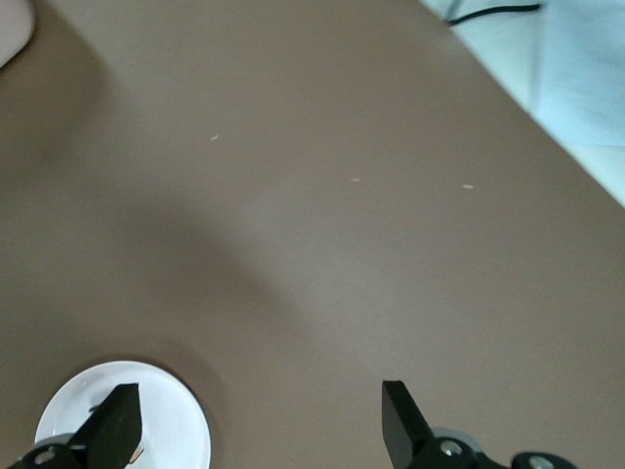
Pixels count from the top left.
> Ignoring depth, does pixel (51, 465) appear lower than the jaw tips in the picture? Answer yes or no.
Yes.
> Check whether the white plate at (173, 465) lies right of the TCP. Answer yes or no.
No.
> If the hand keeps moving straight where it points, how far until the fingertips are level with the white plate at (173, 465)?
The white plate at (173, 465): 9.7 in.
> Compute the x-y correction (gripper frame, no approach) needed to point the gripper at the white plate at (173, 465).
Move the gripper 4.3 in left and 8.3 in down.
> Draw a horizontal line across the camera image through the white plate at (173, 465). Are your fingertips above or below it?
In the camera image, the fingertips are above the white plate at (173, 465).
